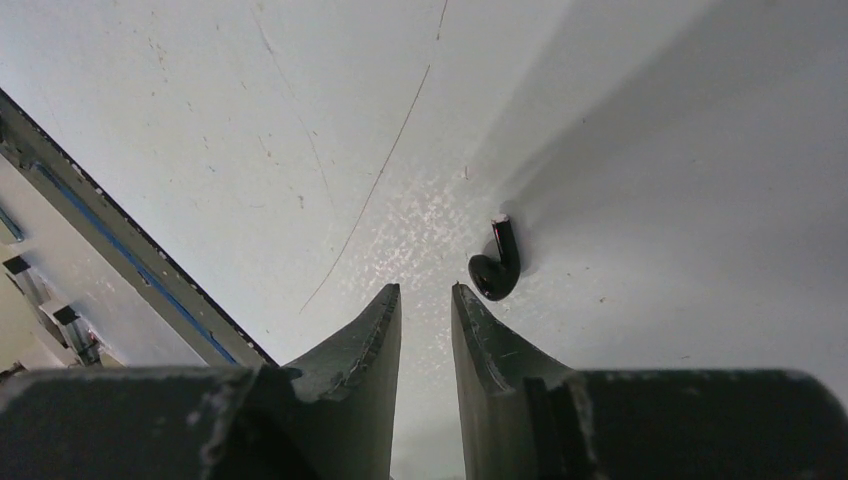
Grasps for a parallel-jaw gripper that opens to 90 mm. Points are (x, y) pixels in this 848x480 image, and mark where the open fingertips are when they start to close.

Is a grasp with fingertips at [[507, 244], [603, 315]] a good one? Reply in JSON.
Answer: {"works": false, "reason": "slips"}

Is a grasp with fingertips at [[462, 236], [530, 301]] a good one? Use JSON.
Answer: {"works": true}

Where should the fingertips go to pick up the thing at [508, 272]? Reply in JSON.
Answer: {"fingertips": [[432, 221], [569, 312]]}

